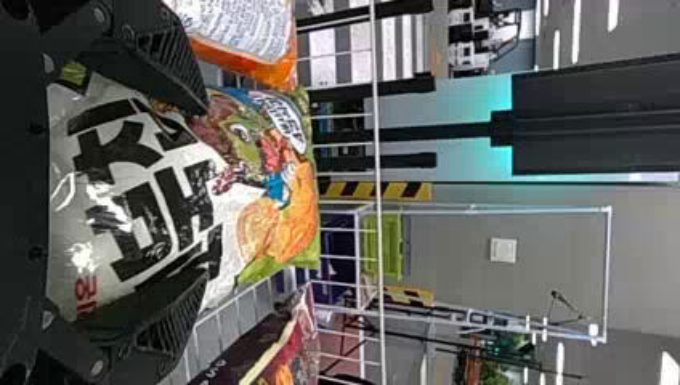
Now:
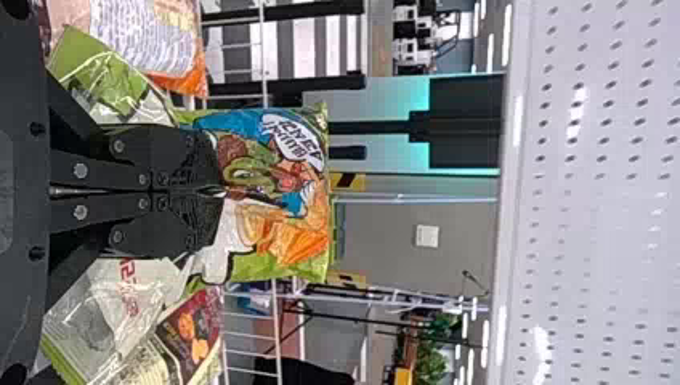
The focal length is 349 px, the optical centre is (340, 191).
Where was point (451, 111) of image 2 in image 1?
[538, 110]
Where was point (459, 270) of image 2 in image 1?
[547, 290]
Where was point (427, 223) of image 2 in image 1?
[503, 236]
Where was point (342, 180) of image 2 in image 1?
[407, 190]
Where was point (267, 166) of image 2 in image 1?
moved
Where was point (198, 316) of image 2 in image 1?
[296, 367]
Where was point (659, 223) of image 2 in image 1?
out of view
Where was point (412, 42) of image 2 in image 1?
[469, 46]
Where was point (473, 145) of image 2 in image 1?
[568, 147]
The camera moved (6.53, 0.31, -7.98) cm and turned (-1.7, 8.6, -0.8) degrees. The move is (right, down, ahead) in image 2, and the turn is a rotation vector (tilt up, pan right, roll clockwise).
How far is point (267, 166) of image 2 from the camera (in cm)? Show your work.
Match in image 1: it moved, so can't triangulate
Depth ~ 23.6 cm
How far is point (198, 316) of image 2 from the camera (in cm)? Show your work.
Match in image 1: (296, 367)
Lens distortion: small
Without the rotation = (296, 367) rotated by (1.7, -8.6, 0.8) degrees = (240, 358)
Parallax in x = 240 - 198 = 42 px
Pixels from centre = 240 - 340 = -100 px
Depth = (focal length * move right - pixels from centre * move ahead) / parallax = (349 * 6.53 - (-100) * (-7.98)) / 42 = (2278.97 - 798) / 42 = 1480.97 / 42 = 35.3 cm
